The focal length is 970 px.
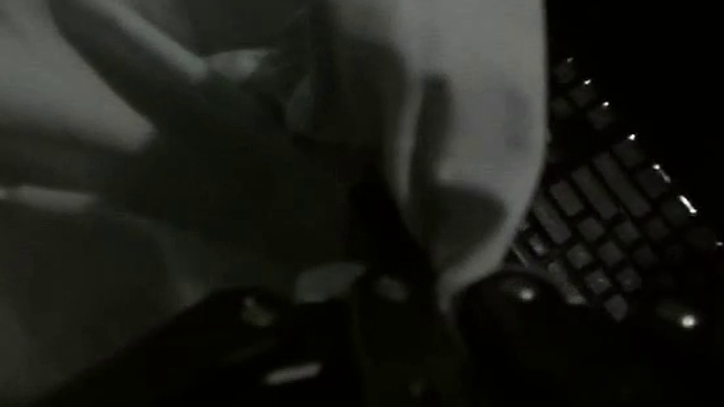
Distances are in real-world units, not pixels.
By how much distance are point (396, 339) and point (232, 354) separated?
1.9 cm

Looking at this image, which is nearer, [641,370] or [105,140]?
[641,370]

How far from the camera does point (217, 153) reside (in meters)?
0.19

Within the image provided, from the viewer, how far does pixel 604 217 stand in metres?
0.65

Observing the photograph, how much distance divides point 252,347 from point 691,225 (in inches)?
23.22

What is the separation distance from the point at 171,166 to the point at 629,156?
50.9 cm

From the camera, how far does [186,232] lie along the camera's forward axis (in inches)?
7.91

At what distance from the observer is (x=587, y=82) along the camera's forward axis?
0.67 m

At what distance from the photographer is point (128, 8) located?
195 millimetres

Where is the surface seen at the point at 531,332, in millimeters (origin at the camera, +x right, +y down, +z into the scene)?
(20, 15, 121)

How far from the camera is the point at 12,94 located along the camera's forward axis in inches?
7.61

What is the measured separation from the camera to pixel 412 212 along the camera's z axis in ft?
0.50

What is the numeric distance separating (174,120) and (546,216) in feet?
1.54

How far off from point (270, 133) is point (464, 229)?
5.4cm

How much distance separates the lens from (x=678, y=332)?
0.406 feet

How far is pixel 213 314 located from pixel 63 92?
0.310 feet

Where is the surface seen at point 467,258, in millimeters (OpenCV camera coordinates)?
(15, 8, 141)

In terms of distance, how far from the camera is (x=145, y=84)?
0.19 meters

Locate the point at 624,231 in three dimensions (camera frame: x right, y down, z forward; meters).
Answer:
(0.164, 0.017, 0.648)

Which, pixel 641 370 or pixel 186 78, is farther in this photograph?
pixel 186 78
